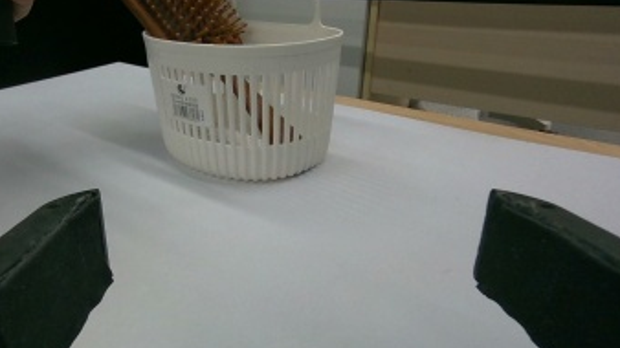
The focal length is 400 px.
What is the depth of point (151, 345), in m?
0.176
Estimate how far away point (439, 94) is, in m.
1.378
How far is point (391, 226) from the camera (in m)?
0.252
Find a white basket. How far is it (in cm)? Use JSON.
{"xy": [244, 96], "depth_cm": 27.1}
